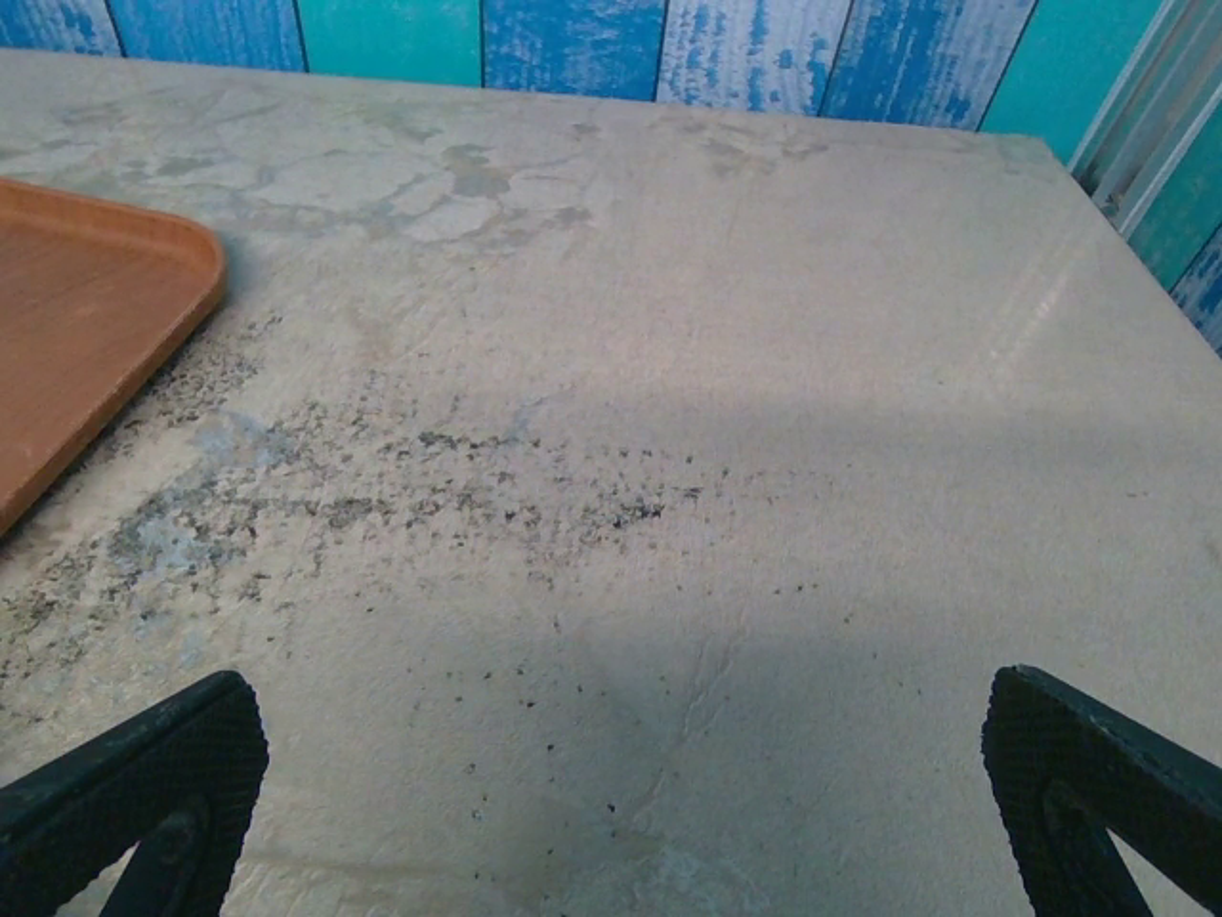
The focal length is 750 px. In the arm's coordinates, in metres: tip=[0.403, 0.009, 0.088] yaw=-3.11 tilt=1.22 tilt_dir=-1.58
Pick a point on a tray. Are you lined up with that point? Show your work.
Tray: pixel (107, 285)
Spot straight below the gripper: (579, 872)
Offset right in the image ≈ -0.173 m
Offset up in the image ≈ 0.176 m
Image right, in the arm's axes = (cos(yaw), sin(yaw)) = (cos(-3.11), sin(-3.11)) = (-1.000, -0.032)
Image up, in the arm's axes = (-sin(yaw), cos(yaw)) = (0.032, -1.000)
Move = offset right · image right + offset up · image up = -0.173 · (-1.000, -0.032) + 0.176 · (0.032, -1.000) = (0.179, -0.170) m
Goal = tip + move = (0.403, 0.009) + (0.179, -0.170) = (0.582, -0.161) m
Distance to move = √(0.179² + (-0.170)²) = 0.247 m
Lined up (within 0.02 m)? 0.247 ≥ 0.02, so no
